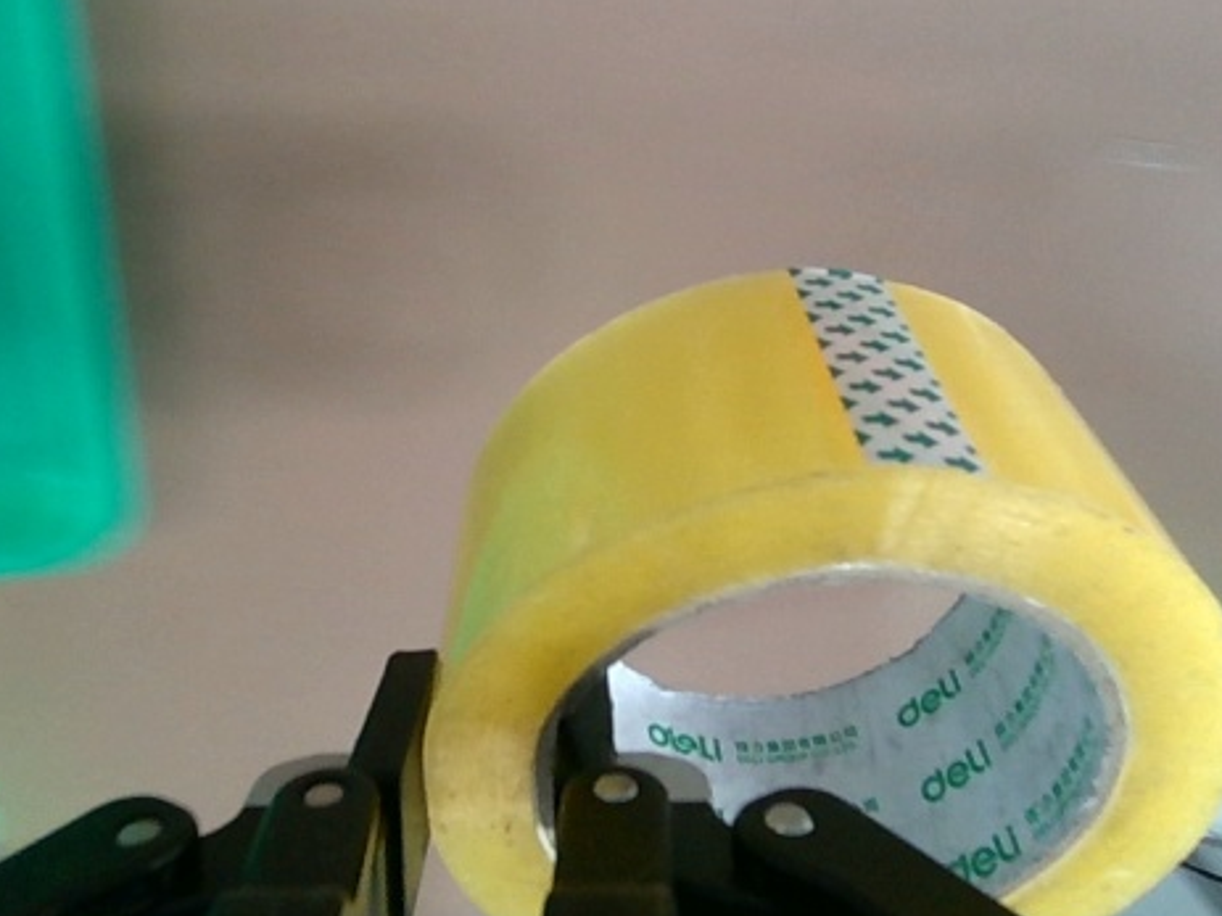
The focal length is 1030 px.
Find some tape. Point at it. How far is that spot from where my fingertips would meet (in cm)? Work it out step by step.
Where the fingertips would meet: at (498, 709), depth: about 16.4 cm
Tape: at (808, 423), depth: about 12.4 cm
Forward = object depth - fingertip depth = 12.4 - 16.4 = -4.0 cm
Right of the fingertips: about 4.0 cm
Down from the fingertips: about -5.0 cm
Straight-line distance = sqrt(forward^2 + right^2 + down^2) = sqrt((-4.0)^2 + 4.0^2 + (-5.0)^2) = 7.5 cm
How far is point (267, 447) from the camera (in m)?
0.46
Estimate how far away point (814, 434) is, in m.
0.12
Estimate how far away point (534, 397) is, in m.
0.16
